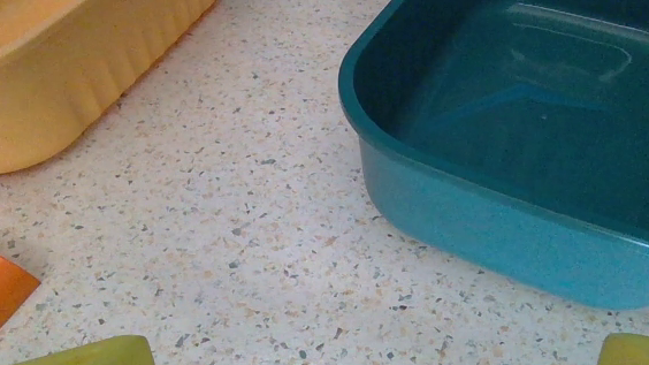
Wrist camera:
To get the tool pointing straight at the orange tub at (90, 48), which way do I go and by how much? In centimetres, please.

14.2 cm to the left, 3.7 cm up

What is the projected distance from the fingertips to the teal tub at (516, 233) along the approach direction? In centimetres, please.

6.0 cm

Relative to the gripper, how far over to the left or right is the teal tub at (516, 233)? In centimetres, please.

4.8 cm to the right

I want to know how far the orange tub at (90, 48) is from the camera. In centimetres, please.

22.5 cm

